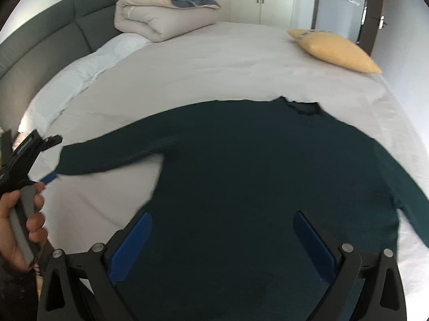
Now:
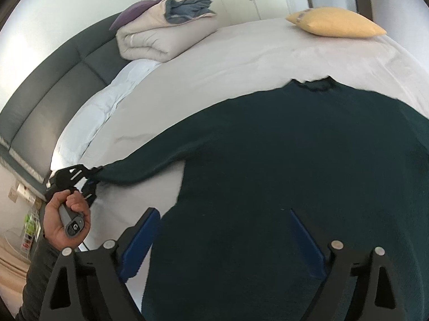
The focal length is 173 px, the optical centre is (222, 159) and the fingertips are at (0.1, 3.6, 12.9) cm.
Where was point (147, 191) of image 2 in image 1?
[118, 180]
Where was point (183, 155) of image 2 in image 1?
[163, 149]
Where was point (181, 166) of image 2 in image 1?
[158, 159]
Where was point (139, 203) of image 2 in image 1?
[110, 191]
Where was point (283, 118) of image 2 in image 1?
[266, 134]
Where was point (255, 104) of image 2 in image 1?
[241, 112]
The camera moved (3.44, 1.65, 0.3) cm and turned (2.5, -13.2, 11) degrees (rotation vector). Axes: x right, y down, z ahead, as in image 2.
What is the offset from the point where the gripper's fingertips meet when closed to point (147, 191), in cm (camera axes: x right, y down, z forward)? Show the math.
Same point in image 1: (118, 180)
Lens distortion: too large to triangulate
Depth by eye ≈ 31.0 cm
Right of the camera ≈ -14.7 cm
Down from the camera ≈ 6.3 cm
From the fingertips = (right, down, depth) - fingertips = (-14.7, 6.3, 31.0) - (0.1, 3.6, 12.9) = (-14.8, 2.7, 18.1) cm
If I closed now, would that point be between the fingertips? no
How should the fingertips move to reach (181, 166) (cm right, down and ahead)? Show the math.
Same point in image 1: (158, 159)
Lens distortion: too large to triangulate
Depth by eye ≈ 31.7 cm
Right of the camera ≈ -7.7 cm
Down from the camera ≈ 1.3 cm
From the fingertips = (right, down, depth) - fingertips = (-7.7, 1.3, 31.7) - (0.1, 3.6, 12.9) = (-7.8, -2.3, 18.8) cm
If I closed now, would that point be between the fingertips? no
